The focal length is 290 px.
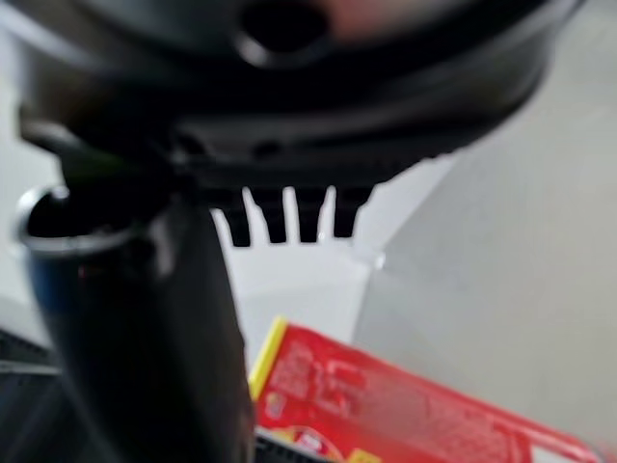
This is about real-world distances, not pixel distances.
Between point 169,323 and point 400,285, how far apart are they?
758 mm

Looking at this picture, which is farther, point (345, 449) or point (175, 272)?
point (345, 449)

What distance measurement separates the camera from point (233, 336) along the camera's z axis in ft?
0.284

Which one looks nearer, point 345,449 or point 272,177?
point 272,177

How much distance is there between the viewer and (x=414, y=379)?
0.580 feet

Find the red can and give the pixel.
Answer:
(386, 405)

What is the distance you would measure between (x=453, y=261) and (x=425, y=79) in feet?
1.711

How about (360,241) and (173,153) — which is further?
(360,241)

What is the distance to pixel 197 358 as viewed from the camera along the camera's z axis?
7.3 cm

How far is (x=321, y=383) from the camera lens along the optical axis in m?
0.175

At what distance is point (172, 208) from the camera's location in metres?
0.060

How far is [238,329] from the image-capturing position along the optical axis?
0.305 feet

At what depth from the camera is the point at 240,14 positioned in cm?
4.3

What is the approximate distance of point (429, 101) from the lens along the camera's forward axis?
5.5 cm

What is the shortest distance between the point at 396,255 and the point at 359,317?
8.81 inches

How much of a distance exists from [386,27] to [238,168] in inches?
1.50

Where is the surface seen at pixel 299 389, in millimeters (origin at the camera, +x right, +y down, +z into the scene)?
(-5, 88, 173)

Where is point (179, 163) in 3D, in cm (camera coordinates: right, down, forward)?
(-2.7, -1.6, 6.2)
